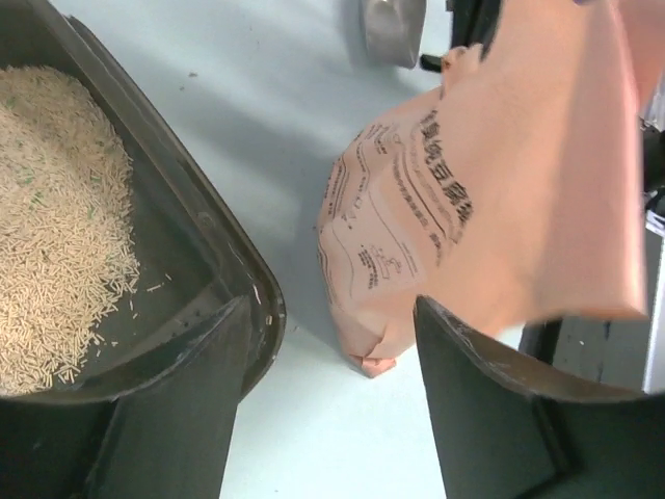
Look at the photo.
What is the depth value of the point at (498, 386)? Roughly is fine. 76 mm
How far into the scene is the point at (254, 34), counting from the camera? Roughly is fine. 433 mm
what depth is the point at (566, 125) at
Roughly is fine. 157 mm
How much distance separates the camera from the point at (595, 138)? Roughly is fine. 144 mm
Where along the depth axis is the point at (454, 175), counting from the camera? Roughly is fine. 207 mm
